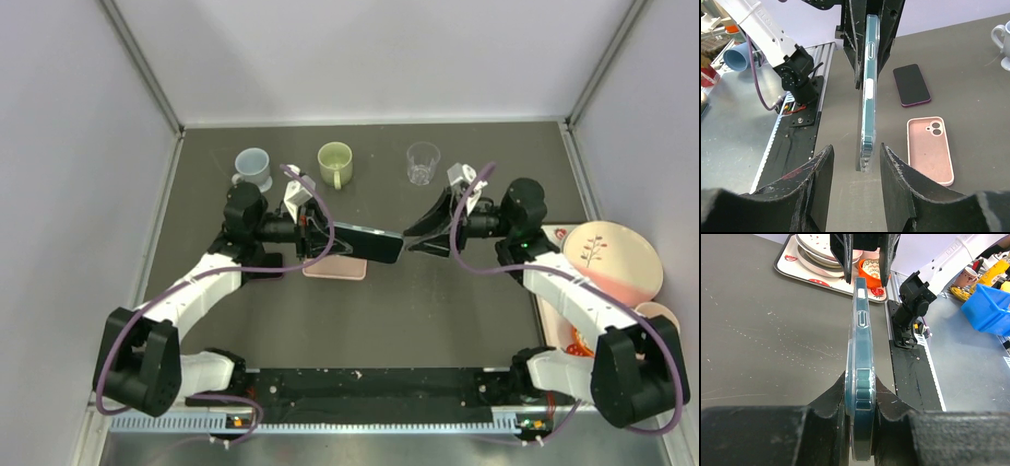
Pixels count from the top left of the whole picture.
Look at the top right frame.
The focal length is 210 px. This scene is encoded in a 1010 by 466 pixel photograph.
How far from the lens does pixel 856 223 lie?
1.159 feet

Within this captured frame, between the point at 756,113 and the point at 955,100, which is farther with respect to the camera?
the point at 756,113

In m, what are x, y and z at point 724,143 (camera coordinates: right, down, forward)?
(-0.353, 0.076, 0.575)

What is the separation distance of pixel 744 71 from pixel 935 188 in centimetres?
90.3

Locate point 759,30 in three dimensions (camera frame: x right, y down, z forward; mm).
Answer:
(-195, -174, 436)

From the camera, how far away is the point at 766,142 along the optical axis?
53.6cm

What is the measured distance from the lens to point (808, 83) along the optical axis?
557mm

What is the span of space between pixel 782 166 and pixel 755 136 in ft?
0.49

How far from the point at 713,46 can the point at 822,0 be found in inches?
55.35

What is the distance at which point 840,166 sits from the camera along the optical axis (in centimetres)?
43.8

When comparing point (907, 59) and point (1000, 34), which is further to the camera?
point (907, 59)

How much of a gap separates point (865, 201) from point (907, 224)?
33.4 centimetres

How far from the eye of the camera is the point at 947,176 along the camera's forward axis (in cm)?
36.1

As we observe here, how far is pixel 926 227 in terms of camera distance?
54mm

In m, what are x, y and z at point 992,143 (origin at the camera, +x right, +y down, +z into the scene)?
(0.256, 0.052, 0.381)

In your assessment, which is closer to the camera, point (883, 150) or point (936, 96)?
point (883, 150)

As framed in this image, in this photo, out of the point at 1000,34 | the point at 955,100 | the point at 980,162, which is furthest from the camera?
the point at 1000,34

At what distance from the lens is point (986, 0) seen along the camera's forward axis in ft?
2.18

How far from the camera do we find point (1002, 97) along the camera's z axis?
443 mm

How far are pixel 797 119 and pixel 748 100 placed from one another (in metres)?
0.24

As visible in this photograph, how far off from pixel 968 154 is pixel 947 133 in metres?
0.06

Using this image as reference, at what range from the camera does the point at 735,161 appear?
0.52m

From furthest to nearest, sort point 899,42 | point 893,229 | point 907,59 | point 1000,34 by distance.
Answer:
point 899,42 → point 907,59 → point 1000,34 → point 893,229
